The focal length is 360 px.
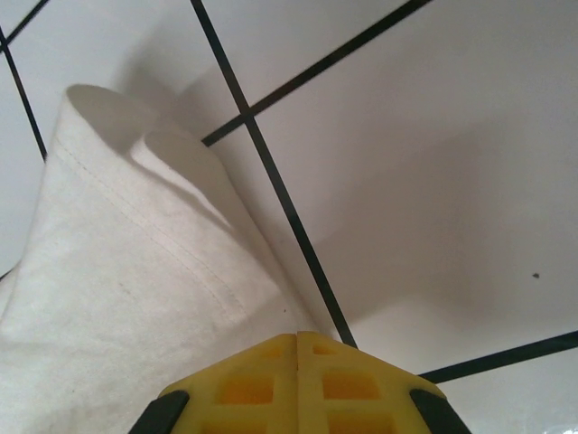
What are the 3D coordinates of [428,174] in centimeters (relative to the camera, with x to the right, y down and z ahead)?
(4.0, -1.3, 10.3)

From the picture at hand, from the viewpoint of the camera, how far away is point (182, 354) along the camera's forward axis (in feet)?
0.42

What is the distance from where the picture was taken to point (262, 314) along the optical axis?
11.6 centimetres

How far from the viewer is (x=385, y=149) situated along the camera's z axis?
10.7 centimetres

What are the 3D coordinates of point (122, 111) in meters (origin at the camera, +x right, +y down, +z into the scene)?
(-0.057, -0.037, 0.122)

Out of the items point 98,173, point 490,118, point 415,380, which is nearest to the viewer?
point 415,380

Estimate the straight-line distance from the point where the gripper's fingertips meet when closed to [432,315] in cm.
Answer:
4.2

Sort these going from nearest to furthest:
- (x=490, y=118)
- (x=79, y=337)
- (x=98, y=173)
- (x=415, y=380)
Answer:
(x=415, y=380)
(x=490, y=118)
(x=98, y=173)
(x=79, y=337)

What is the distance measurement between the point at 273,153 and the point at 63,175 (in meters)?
0.07

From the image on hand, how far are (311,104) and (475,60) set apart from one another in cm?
4.8

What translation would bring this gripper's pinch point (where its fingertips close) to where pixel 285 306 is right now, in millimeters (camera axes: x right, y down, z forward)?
(-3, -7, 22)

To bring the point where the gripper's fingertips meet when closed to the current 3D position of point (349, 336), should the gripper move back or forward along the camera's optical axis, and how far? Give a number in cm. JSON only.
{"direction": "forward", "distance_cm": 2.1}

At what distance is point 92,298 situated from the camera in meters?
0.14

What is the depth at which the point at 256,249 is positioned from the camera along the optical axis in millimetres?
116

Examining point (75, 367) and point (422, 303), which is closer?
point (422, 303)

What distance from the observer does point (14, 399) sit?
0.538ft

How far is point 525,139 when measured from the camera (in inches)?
3.67

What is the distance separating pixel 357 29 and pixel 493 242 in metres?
0.07

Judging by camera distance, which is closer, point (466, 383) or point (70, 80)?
point (466, 383)

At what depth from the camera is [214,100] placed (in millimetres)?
128

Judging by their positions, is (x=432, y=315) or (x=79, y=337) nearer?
(x=432, y=315)

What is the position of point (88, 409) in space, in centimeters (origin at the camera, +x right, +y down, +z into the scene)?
(-8.6, 8.0, 15.1)

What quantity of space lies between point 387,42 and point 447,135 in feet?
0.11

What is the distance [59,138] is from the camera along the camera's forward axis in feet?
0.39

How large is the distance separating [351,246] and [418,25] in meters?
0.07

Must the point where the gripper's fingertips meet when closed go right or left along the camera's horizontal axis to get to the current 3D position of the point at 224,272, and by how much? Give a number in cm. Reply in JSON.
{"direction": "left", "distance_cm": 2.3}
